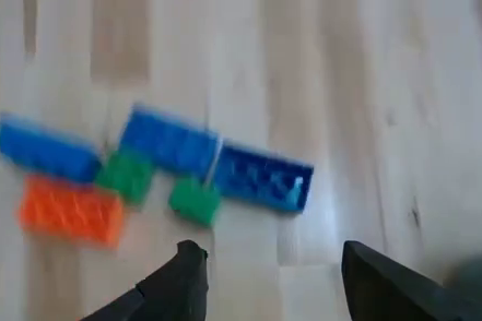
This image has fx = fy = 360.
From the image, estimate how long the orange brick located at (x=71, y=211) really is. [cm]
6.7 centimeters.
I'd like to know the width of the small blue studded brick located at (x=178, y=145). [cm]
3.4 centimeters.
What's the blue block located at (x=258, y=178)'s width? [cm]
3.3 centimeters.
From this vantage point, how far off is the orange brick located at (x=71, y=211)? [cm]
23.3 centimeters.
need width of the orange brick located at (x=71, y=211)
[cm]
3.4 centimeters.
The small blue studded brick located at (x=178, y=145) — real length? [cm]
6.4 centimeters.
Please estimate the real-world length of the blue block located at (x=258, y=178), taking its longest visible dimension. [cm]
6.4 centimeters.
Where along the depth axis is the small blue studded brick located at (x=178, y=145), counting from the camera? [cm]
24.3 centimeters.
